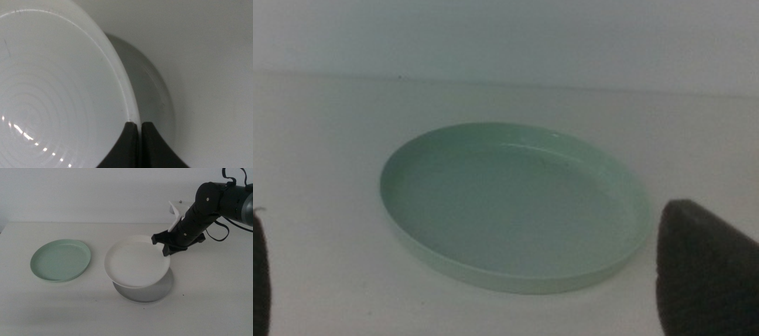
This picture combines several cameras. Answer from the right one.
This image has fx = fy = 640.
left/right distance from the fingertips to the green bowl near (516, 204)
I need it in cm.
right 5.1

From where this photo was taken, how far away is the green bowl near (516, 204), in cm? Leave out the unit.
46.8

